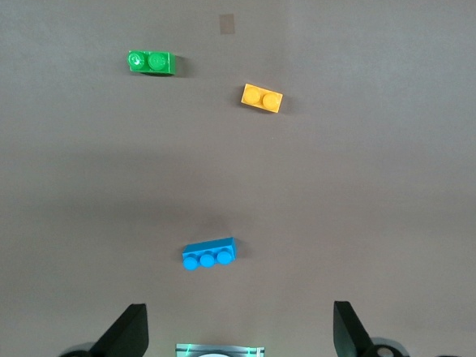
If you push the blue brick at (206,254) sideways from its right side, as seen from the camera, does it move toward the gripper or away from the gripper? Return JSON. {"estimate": "away from the gripper"}
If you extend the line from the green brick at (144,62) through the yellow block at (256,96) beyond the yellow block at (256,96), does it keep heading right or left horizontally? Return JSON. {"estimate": "right"}
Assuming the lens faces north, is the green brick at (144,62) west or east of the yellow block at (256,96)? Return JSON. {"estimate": "west"}
